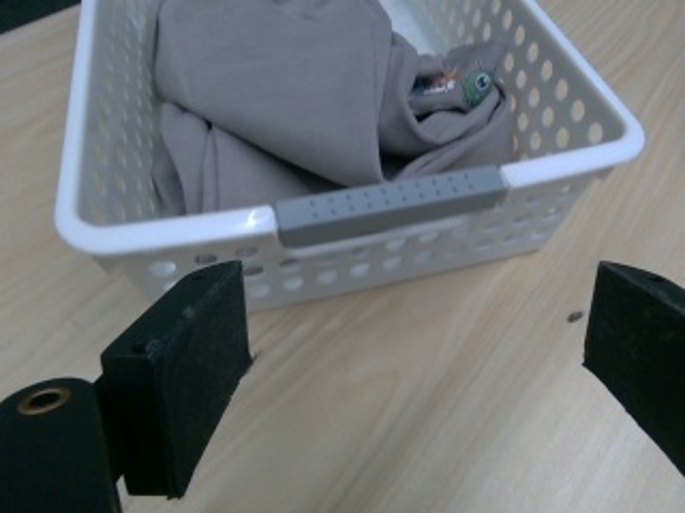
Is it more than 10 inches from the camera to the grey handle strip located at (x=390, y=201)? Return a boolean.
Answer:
False
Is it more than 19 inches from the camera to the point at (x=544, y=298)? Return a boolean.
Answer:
False
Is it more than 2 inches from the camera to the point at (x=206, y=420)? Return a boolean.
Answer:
True
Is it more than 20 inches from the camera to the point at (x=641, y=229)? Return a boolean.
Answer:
False
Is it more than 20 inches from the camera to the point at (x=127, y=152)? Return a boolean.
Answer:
False
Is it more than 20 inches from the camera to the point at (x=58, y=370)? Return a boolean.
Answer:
False
